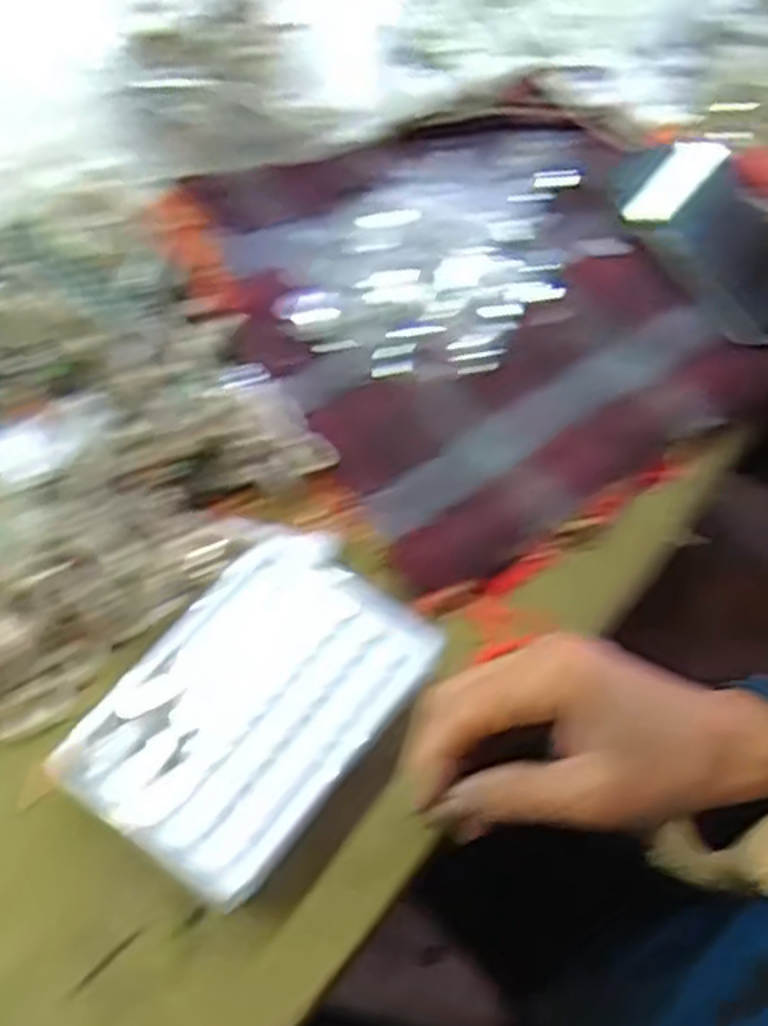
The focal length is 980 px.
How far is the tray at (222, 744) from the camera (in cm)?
41.1
